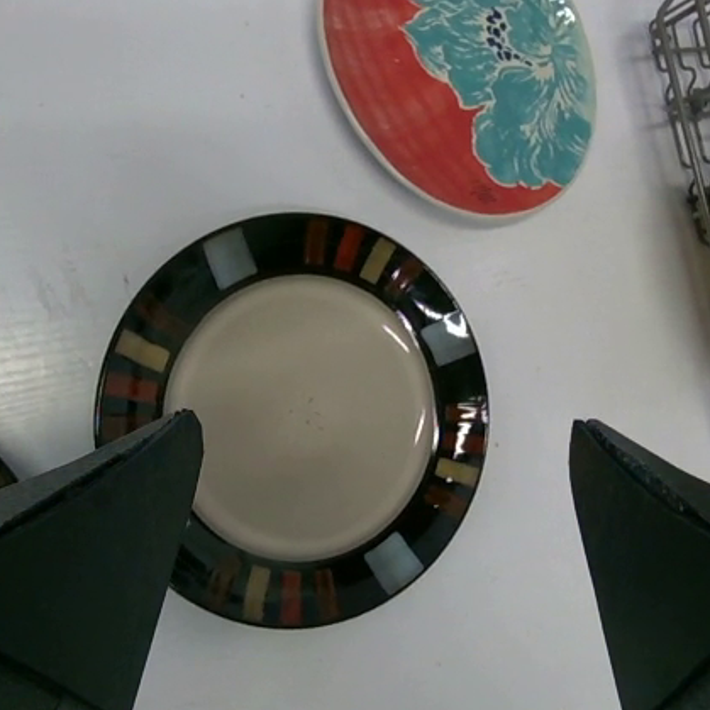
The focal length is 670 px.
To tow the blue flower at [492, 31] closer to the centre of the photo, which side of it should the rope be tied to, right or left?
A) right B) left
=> B)
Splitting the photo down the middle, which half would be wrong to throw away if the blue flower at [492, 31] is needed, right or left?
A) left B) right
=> B)
